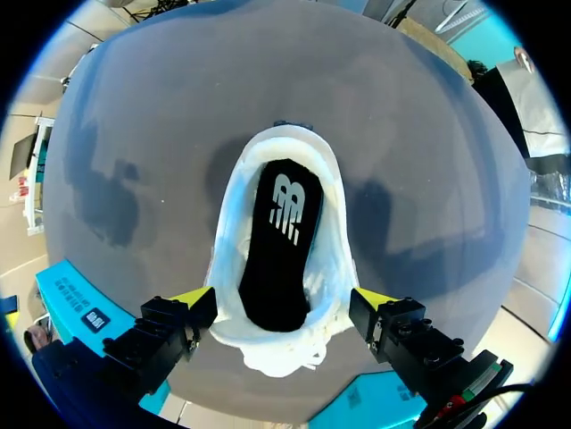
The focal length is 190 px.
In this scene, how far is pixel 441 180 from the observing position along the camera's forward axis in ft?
0.651

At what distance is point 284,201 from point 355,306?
102 millimetres

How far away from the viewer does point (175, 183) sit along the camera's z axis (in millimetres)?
205

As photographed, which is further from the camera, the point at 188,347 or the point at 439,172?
the point at 439,172

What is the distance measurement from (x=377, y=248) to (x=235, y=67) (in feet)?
0.976

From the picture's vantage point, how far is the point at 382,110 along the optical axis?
7.37 inches

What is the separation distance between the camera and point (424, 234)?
21.1 centimetres

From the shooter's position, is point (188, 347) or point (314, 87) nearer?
point (188, 347)

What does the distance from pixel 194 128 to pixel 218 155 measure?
52 mm

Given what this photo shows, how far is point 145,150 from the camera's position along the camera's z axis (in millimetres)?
198

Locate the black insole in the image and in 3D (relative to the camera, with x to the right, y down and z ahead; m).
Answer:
(281, 241), at (-0.002, 0.020, 0.165)

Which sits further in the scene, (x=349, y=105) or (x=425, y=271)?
(x=425, y=271)

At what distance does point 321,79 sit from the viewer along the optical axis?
183 mm

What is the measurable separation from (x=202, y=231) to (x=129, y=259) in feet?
0.519

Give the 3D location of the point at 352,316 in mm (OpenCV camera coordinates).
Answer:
(40, 56, 93)

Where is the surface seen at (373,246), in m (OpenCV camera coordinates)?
(0.110, 0.034, 0.213)

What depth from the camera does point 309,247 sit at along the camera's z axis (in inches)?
6.36

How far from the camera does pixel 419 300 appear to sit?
22.7 cm
